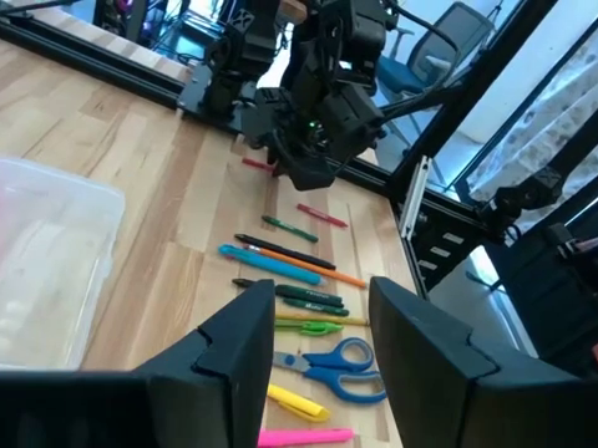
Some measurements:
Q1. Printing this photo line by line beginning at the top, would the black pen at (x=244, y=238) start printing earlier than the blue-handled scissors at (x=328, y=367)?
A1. yes

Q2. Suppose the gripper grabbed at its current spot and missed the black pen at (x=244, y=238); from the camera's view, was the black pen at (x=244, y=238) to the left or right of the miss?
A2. left

